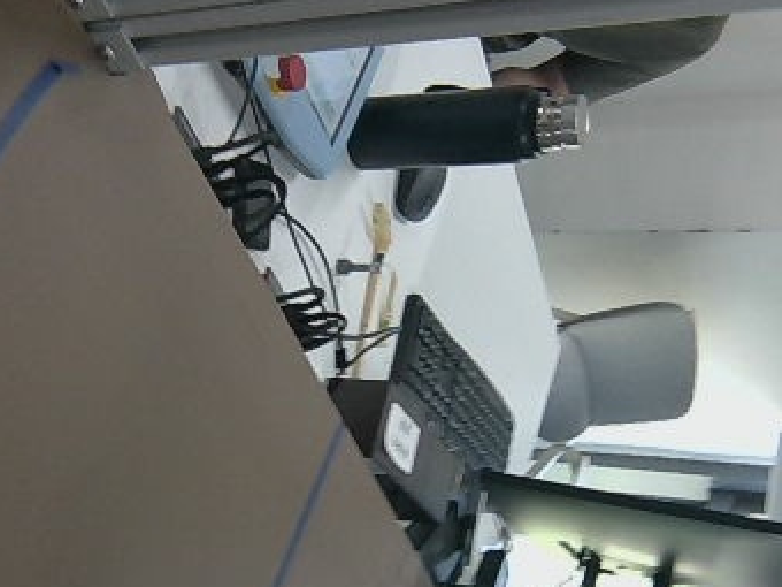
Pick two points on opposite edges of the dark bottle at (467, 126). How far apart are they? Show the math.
Physical span ~ 6.7 cm
Edge pixels: (466, 91), (470, 164)
Apparent span = sqrt((470 - 466)**2 + (164 - 91)**2) = 73 px
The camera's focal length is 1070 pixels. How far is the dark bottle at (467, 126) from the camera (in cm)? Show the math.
Distance = focal length * physical span / apparent span = 1070 * 6.7 / 73 = 98.2 cm
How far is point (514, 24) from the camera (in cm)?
46.6
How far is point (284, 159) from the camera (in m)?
0.948
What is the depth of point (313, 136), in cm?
92.6
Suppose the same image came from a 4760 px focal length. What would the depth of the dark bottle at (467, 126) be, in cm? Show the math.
Distance = focal length * physical span / apparent span = 4760 * 6.7 / 73 = 436.9 cm
